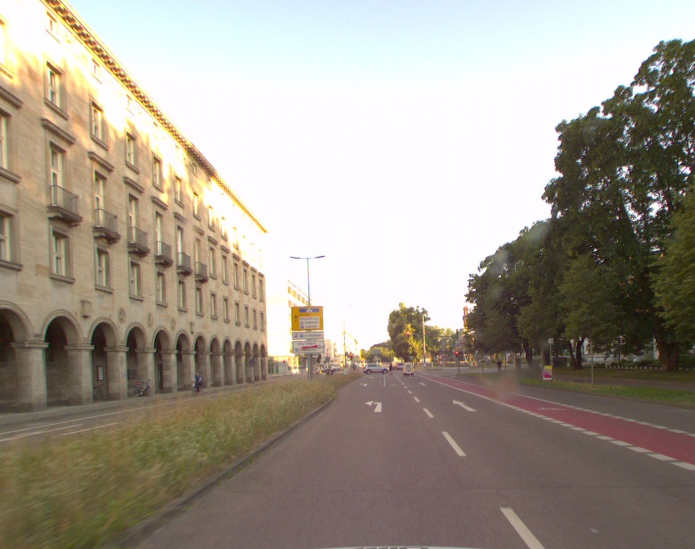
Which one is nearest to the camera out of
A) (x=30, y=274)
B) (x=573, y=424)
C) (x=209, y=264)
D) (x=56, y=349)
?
(x=573, y=424)

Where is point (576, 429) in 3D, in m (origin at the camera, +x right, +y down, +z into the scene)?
(5.07, 3.35, 10.09)

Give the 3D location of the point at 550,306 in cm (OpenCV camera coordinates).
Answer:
(1720, 263, 4039)

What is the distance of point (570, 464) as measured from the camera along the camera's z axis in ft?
21.7

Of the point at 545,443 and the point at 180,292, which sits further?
the point at 180,292

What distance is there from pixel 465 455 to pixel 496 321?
39028 mm

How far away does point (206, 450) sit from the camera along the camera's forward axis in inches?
259

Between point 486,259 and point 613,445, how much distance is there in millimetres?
49561

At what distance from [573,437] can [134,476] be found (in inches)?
314

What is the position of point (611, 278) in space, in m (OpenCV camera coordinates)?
(15.01, 0.21, 27.15)

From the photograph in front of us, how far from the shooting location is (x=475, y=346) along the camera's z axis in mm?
54138

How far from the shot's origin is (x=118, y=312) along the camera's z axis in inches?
1206

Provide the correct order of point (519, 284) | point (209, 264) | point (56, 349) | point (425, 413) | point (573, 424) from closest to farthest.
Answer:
point (573, 424), point (425, 413), point (56, 349), point (519, 284), point (209, 264)

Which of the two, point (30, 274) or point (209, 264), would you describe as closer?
point (30, 274)

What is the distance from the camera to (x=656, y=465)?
6.32 metres

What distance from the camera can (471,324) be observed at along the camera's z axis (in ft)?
180

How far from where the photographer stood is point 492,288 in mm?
48531

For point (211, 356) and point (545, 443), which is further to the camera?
point (211, 356)

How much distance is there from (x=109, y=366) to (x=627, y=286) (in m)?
33.6

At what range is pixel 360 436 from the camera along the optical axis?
32.0 feet

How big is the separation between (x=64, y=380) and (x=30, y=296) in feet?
29.9

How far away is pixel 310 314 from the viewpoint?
30937 mm

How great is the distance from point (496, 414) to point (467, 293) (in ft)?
167
